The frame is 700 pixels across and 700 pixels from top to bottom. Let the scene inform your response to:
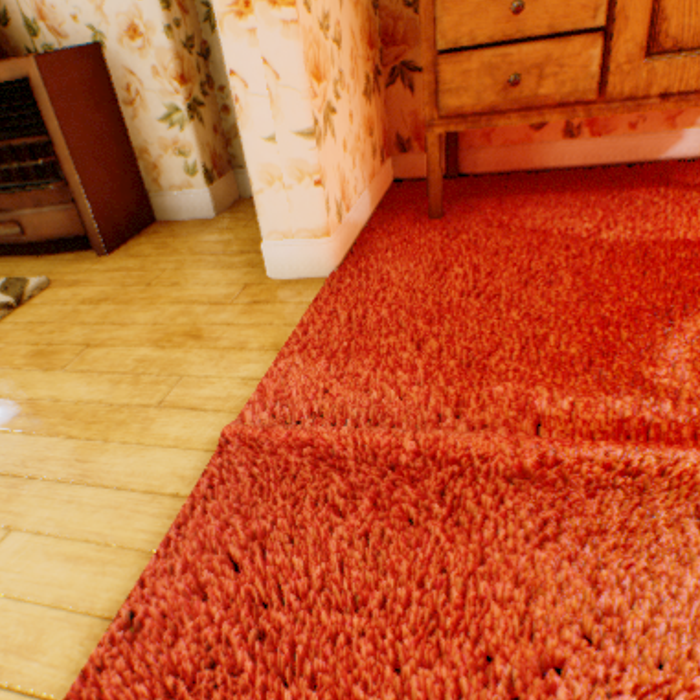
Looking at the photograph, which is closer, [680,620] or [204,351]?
[680,620]

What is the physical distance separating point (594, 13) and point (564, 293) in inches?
38.4

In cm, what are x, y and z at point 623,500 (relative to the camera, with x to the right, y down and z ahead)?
(54, 31, 120)

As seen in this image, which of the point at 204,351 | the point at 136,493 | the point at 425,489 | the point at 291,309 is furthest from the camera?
the point at 291,309

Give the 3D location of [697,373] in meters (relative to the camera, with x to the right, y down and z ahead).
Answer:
(0.85, 0.07, 1.52)

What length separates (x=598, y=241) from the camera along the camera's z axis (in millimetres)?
2301

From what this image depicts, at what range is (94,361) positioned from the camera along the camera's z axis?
2043 mm

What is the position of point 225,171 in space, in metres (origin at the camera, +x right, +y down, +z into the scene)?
(-0.73, -1.00, 3.43)

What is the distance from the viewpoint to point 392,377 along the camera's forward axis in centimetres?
167

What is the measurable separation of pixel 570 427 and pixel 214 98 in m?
2.75

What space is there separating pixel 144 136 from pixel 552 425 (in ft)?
8.86

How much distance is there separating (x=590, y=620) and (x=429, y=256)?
164cm

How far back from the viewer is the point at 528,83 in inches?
91.5

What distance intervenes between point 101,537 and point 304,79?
5.23 feet

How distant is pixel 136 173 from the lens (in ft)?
10.6

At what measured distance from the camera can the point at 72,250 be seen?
3.13 metres

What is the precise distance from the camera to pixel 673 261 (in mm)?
2094

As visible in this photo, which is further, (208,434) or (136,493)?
(208,434)

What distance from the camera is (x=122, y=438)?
1.62m

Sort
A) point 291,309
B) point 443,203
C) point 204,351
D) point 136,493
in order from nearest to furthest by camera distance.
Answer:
point 136,493 → point 204,351 → point 291,309 → point 443,203

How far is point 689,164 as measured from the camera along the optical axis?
116 inches

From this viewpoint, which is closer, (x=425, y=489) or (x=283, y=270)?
(x=425, y=489)

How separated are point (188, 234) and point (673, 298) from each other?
227 centimetres
